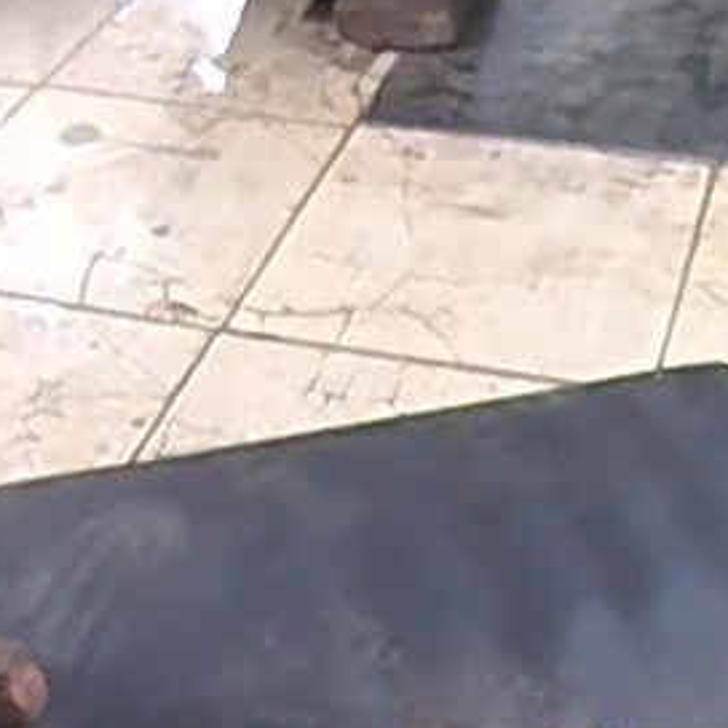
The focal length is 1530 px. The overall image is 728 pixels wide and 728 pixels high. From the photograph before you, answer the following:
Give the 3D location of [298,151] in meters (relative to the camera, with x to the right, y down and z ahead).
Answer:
(-0.069, -0.224, 1.601)

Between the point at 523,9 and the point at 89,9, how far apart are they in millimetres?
523

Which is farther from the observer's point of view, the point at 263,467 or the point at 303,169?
the point at 303,169

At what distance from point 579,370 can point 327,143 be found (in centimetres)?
44.8

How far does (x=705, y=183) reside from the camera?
1510mm

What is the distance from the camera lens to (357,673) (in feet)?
3.024

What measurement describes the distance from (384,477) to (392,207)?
0.538 meters

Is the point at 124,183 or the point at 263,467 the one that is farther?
the point at 124,183

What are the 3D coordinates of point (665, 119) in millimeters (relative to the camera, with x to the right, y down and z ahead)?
(317, -259, 1613)

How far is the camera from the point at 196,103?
1695 mm

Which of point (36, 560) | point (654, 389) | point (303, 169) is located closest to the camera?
point (36, 560)

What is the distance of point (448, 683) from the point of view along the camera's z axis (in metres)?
0.908

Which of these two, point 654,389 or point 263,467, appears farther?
point 654,389

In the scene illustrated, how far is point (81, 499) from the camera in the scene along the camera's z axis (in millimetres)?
1056

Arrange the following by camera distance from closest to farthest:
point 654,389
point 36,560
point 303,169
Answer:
point 36,560, point 654,389, point 303,169

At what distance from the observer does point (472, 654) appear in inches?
36.12

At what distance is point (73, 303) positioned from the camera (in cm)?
141.9

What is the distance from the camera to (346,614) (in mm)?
948

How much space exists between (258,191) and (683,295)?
44.3 cm

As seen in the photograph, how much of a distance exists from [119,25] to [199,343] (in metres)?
0.599

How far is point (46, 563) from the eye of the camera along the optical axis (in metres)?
1.001

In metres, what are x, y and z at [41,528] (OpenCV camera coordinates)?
(-0.218, 0.111, 1.029)

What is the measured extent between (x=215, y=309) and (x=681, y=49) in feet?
2.123
